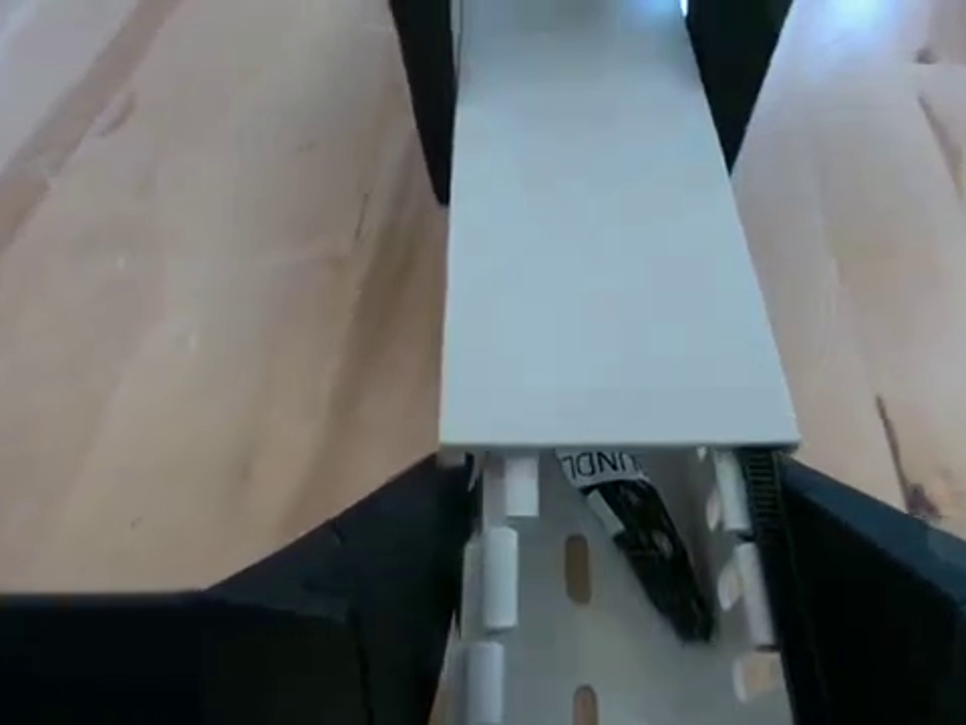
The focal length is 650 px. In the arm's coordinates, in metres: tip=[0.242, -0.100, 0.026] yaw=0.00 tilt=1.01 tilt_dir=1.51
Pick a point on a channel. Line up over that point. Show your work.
Channel: at (606, 303)
Going straight down, the gripper lands at: (589, 483)
Gap right in the image ~ 0.000 m
Gap up in the image ~ 0.017 m
Image right, in the arm's axes = (cos(yaw), sin(yaw)) = (cos(0.00), sin(0.00)) = (1.000, 0.000)
Image up, in the arm's axes = (-sin(yaw), cos(yaw)) = (0.000, 1.000)
Move = gap right * image right + gap up * image up = 0.000 * (1.000, 0.000) + 0.017 * (0.000, 1.000) = (0.000, 0.017) m
Target = tip + move = (0.242, -0.100) + (0.000, 0.017) = (0.242, -0.083) m
Distance to move = sqrt(0.000**2 + 0.017**2) = 0.017 m
Lined up to begin with (within 0.02 m)? 0.017 < 0.02, so yes
